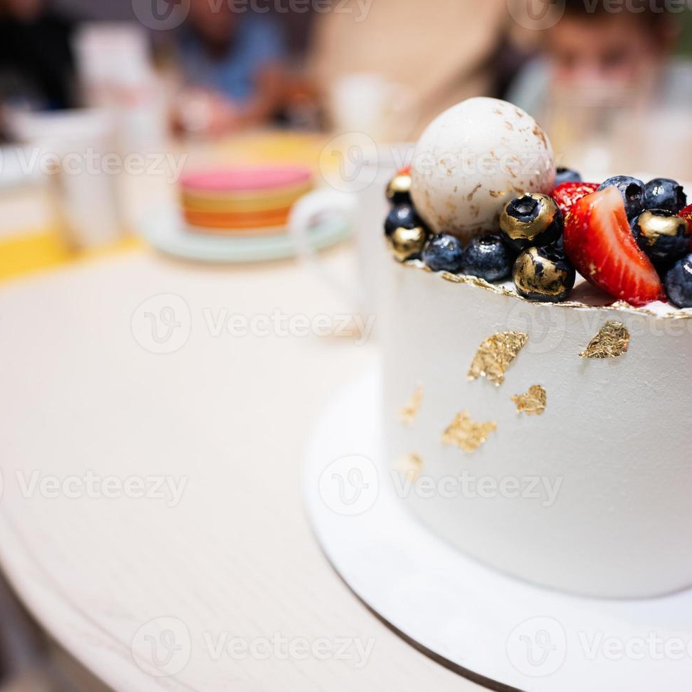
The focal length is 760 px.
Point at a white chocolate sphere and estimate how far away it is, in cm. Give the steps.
Location: (479, 165)
Edges: (419, 212), (534, 121)
Apparent size = √((534 - 419)² + (212 - 121)²) = 147 px
Actual size ≈ 5.4 cm
Distance = focal length × actual size / apparent size = 760 × 5.4 / 147 = 27.9 cm
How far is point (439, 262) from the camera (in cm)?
27.4
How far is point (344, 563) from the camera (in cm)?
29.5
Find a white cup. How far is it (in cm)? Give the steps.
Location: (360, 221)
Edges: (333, 287), (377, 146)
Apparent size = √((377 - 333)² + (287 - 146)²) = 148 px
Actual size ≈ 8.3 cm
Distance = focal length × actual size / apparent size = 760 × 8.3 / 148 = 42.6 cm
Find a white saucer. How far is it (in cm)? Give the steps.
Location: (227, 247)
Edges: (138, 230), (346, 236)
Apparent size = √((346 - 138)² + (236 - 230)²) = 208 px
Actual size ≈ 15.5 cm
Distance = focal length × actual size / apparent size = 760 × 15.5 / 208 = 56.6 cm
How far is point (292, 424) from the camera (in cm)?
38.8
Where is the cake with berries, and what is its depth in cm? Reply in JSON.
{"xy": [589, 356], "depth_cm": 25.1}
